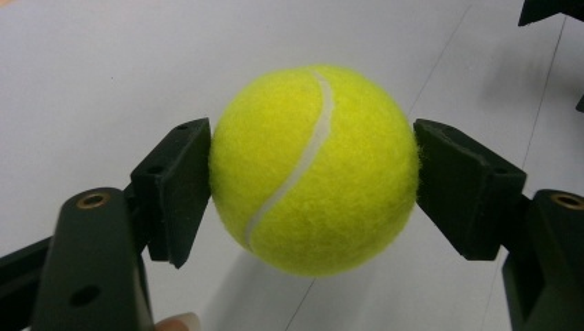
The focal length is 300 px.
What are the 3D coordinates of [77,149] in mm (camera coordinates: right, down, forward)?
(-129, -10, 179)

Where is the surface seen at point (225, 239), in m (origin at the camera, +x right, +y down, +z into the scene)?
(-0.037, 0.041, 0.167)

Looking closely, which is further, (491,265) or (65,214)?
(491,265)

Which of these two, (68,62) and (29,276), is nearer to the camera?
(29,276)

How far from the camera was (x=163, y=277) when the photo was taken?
153 millimetres

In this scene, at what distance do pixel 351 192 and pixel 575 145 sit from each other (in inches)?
10.98

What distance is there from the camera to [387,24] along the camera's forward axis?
0.28 metres

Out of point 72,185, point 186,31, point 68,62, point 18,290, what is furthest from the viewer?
point 186,31

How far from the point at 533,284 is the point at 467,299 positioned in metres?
0.13

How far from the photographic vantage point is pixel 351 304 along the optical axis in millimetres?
161

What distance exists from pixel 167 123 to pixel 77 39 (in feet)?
0.34

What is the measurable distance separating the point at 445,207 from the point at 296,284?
9.8 cm

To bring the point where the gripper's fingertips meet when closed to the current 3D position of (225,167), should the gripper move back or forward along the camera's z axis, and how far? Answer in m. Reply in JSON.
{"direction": "back", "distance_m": 0.029}

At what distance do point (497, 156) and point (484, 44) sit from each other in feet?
0.91

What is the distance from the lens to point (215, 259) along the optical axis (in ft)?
0.53

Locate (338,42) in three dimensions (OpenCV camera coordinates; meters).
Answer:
(0.040, -0.108, 0.259)

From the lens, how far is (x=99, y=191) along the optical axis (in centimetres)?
7.6

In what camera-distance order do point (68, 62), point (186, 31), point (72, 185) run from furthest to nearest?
1. point (186, 31)
2. point (68, 62)
3. point (72, 185)

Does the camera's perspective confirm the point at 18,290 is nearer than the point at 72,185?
Yes

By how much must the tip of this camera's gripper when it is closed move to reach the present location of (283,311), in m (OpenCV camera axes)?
(-0.009, 0.080, 0.047)

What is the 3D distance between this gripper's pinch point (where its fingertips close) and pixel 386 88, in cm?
16.2

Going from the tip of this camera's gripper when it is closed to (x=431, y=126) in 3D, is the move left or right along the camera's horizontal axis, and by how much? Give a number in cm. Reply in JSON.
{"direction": "right", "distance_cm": 4.2}

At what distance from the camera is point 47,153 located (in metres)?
0.17

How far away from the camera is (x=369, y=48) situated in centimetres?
26.1

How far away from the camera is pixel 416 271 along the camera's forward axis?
0.17 meters

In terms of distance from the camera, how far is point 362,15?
282 millimetres

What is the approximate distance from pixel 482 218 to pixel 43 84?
25.4 centimetres
